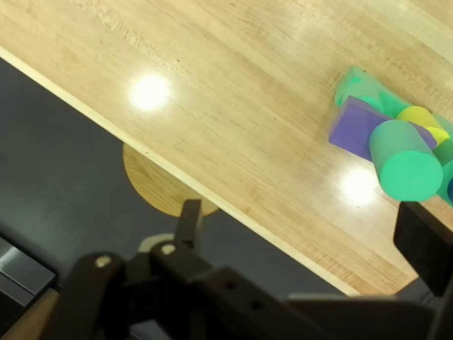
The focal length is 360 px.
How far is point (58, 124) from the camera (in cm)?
196.0
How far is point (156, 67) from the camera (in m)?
0.520
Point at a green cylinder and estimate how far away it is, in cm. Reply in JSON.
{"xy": [409, 170], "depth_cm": 22.2}
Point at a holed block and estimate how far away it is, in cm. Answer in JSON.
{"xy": [357, 119], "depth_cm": 29.1}
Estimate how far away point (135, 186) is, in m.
1.084
